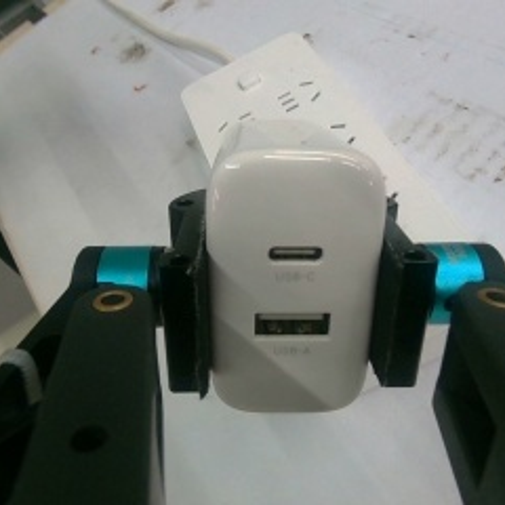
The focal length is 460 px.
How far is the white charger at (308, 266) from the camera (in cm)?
8.8
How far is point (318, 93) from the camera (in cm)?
25.4
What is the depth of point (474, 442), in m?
0.069
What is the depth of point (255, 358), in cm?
9.3
